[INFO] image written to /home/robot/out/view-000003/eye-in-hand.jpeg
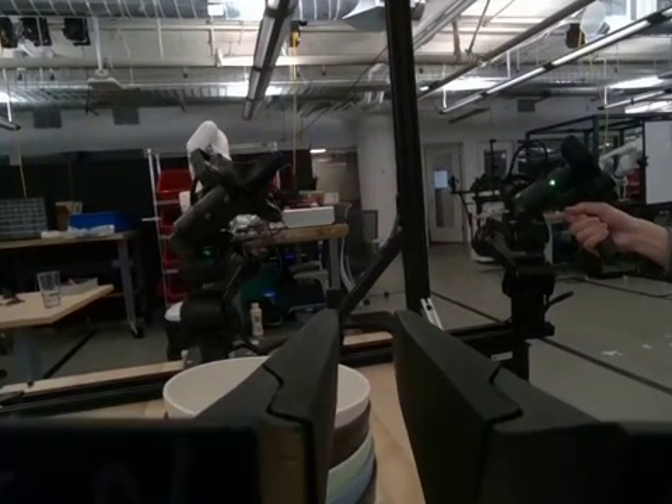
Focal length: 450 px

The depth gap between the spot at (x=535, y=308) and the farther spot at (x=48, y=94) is 3.793 m.
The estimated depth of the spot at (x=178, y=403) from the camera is 0.320 m.
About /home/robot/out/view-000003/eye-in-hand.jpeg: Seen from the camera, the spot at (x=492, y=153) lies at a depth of 5.289 m.
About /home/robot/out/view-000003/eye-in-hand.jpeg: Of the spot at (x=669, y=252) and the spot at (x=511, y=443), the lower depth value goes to the spot at (x=511, y=443).
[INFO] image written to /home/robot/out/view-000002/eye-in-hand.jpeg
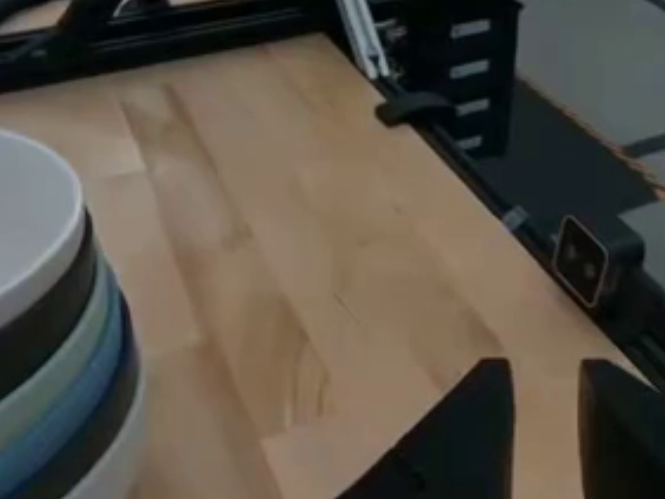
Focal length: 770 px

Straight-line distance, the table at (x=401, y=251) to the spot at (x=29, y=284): 0.293 m.
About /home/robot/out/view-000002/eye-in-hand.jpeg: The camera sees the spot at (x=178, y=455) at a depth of 0.397 m.
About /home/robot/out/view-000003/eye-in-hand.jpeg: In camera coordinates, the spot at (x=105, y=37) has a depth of 4.094 m.
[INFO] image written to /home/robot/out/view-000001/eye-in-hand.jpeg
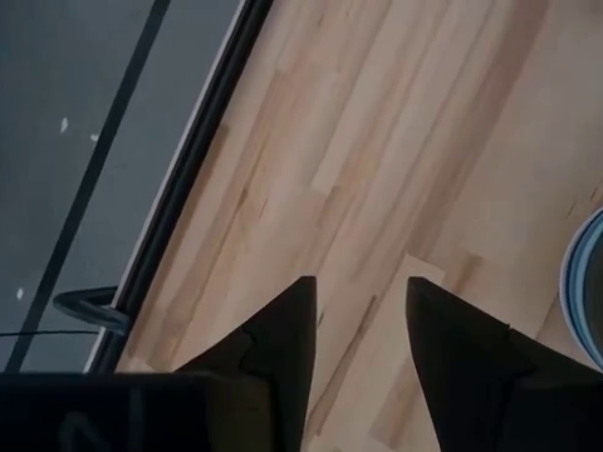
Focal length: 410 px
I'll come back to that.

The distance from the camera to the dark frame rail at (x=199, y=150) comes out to 0.471 m.
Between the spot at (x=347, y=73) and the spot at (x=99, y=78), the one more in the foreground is the spot at (x=347, y=73).
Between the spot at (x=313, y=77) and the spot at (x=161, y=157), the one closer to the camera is the spot at (x=313, y=77).
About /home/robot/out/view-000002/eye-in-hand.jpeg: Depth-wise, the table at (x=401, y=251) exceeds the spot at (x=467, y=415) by 0.433 m.
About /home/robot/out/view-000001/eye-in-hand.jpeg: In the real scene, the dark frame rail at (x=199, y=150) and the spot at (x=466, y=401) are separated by 0.442 m, point to point.
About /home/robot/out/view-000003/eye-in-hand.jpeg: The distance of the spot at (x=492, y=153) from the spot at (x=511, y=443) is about 5.658 m.
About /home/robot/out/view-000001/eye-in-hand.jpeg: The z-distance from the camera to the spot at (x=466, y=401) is 0.070 m.
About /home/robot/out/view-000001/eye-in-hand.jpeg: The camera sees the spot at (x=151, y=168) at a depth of 1.458 m.
